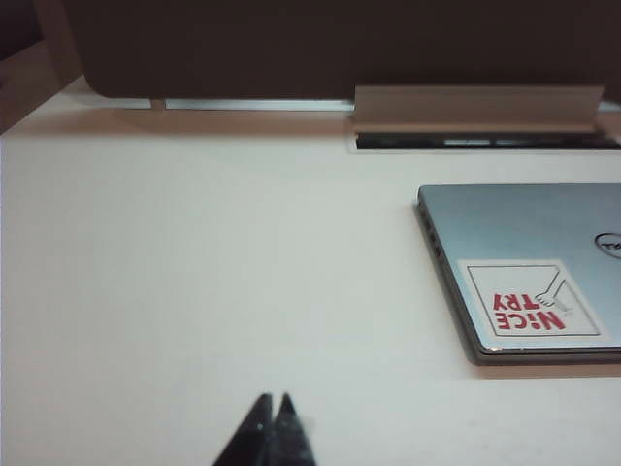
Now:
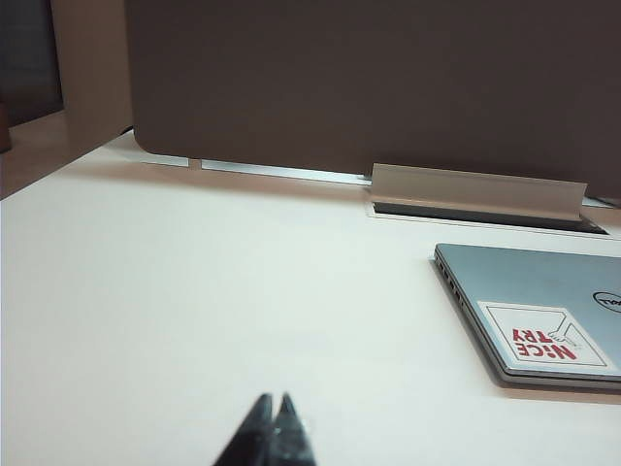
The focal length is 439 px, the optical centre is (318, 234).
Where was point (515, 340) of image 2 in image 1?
[496, 309]
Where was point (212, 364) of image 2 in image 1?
[157, 365]
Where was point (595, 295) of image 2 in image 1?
[597, 238]
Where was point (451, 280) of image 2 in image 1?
[433, 232]
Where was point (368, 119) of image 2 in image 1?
[344, 34]
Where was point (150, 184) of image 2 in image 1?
[108, 137]
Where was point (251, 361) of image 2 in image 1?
[201, 358]
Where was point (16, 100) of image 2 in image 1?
out of view
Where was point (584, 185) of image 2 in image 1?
[600, 89]
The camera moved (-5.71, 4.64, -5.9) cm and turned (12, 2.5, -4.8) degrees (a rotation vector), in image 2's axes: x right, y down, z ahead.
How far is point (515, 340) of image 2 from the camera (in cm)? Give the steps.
Match in image 1: (496, 309)
Lens distortion: small
With the camera's turn undone = (496, 309) rotated by (-12, -2.5, 4.8) degrees = (473, 421)
Shift in y = 421 - 340 = 81 px
Pixels from centre = 421 - 234 = 187 px
Depth = (focal length * move down - pixels from centre * move ahead) / shift = (439 * 4.64 - 187 * (-5.9)) / 81 = (2036.96 - (-1103.3)) / 81 = 3140.26 / 81 = 38.8 cm
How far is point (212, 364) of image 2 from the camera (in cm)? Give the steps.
Match in image 1: (157, 365)
Lens distortion: small
With the camera's turn undone = (157, 365) rotated by (-12, -2.5, 4.8) degrees = (104, 460)
Shift in x = 104 - 212 = -108 px
Pixels from centre = 104 - 318 = -214 px
Depth = (focal length * move right - pixels from centre * move ahead) / shift = (439 * (-5.71) - (-214) * (-5.9)) / (-108) = (-2506.69 - 1262.6) / (-108) = -3769.29 / (-108) = 34.9 cm
